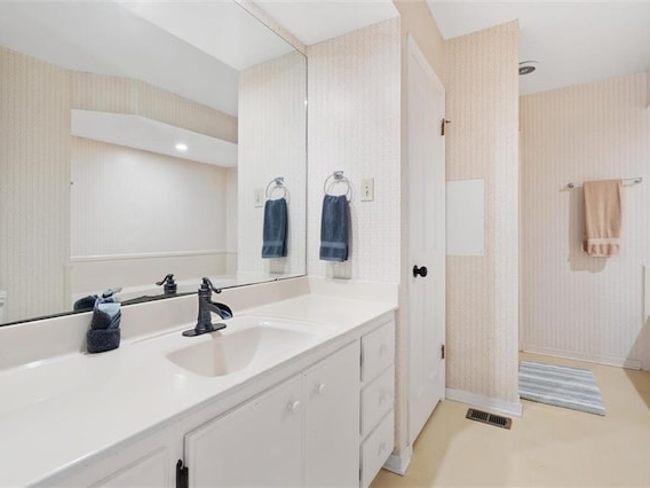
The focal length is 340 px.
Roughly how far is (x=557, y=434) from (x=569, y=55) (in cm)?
268

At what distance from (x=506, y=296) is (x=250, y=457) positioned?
1955 millimetres

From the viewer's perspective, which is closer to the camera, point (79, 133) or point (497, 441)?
point (79, 133)

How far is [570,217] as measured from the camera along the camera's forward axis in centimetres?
311

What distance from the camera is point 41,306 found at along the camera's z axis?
96cm

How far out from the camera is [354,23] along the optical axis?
5.58ft

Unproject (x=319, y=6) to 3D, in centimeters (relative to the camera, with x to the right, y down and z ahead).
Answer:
(-2, -111, 159)

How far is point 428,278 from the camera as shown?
202 centimetres

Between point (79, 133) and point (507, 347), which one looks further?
point (507, 347)

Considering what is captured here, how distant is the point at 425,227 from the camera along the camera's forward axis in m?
1.99

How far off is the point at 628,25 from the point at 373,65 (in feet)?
6.32

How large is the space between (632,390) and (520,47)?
269 centimetres

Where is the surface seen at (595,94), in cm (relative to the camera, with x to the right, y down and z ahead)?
(243, -134, 298)

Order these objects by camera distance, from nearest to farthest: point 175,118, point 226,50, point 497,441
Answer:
1. point 175,118
2. point 226,50
3. point 497,441

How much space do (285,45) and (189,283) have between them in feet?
4.41

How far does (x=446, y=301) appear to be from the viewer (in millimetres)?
2384

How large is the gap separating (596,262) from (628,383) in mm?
1007

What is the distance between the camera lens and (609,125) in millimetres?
2931

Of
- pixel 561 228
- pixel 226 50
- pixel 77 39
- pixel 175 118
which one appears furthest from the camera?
pixel 561 228

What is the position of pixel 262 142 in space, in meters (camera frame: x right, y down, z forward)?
(-0.32, -0.52, 1.77)

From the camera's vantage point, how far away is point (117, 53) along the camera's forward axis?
1147 mm

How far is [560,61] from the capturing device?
2639 mm

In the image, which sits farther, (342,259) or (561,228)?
(561,228)
